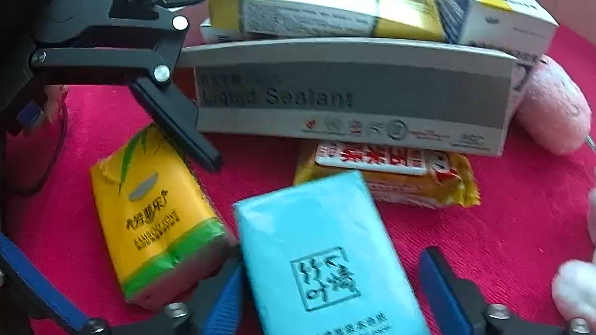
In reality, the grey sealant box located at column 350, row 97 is 4 centimetres wide.
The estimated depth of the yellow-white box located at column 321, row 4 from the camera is 12 centimetres.
